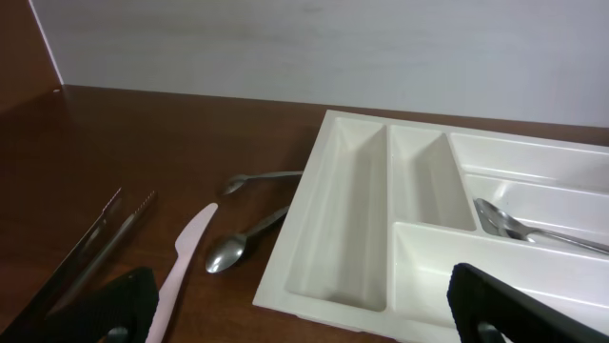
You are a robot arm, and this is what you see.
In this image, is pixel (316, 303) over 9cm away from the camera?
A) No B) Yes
B
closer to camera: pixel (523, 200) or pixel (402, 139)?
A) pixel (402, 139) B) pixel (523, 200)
B
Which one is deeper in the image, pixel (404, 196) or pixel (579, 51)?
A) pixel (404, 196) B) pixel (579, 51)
B
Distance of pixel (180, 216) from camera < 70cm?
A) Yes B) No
A
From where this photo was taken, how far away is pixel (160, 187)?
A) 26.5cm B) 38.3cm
B
